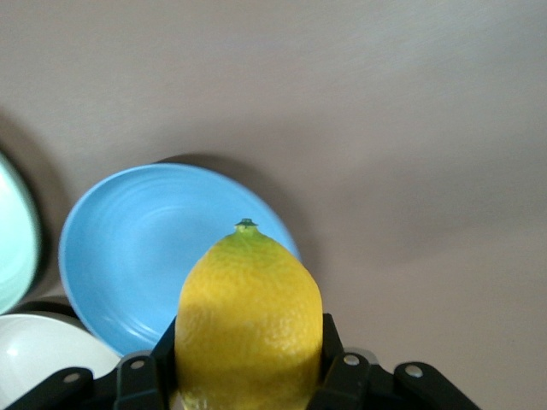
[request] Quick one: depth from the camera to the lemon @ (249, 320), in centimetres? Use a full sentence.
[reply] In this image, the depth of the lemon @ (249, 320) is roughly 11.9 cm.
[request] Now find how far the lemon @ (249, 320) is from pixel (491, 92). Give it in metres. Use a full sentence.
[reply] As the crow flies, pixel (491, 92) to the lemon @ (249, 320) is 0.220 m.
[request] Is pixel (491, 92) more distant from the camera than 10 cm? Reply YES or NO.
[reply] YES
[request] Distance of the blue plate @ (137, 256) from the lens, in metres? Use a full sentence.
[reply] In camera coordinates, the blue plate @ (137, 256) has a depth of 0.277 m.
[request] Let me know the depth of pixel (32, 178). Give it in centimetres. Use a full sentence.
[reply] The range from the camera to pixel (32, 178) is 27.7 cm.
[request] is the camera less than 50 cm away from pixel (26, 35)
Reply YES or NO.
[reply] YES
